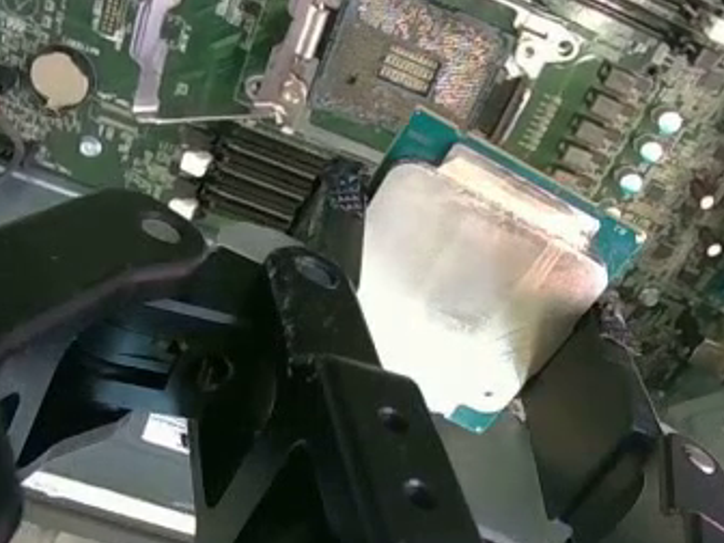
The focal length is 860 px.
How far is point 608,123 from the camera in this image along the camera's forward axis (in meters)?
0.307

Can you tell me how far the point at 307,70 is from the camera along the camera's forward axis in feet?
0.993

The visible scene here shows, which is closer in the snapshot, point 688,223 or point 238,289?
point 238,289

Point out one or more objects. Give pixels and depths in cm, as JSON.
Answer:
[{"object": "tilted chip", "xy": [477, 289], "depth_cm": 14.5}]

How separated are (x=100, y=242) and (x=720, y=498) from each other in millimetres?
83

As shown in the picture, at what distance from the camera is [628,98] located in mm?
304

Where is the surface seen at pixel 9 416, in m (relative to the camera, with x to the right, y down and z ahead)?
(-0.034, 0.014, 0.084)

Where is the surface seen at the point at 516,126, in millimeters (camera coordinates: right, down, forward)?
(56, -53, 313)

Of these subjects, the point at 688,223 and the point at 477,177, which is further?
the point at 688,223

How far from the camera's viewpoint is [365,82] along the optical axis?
30.5cm

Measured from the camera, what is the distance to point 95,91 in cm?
31.9

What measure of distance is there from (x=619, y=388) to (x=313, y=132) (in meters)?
0.209

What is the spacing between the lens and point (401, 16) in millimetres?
292

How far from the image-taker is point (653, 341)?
360 mm

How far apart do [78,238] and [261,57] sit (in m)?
0.224

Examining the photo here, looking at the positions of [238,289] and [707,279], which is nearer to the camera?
[238,289]

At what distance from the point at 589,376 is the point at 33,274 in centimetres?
8.8

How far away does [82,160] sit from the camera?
33.3 cm
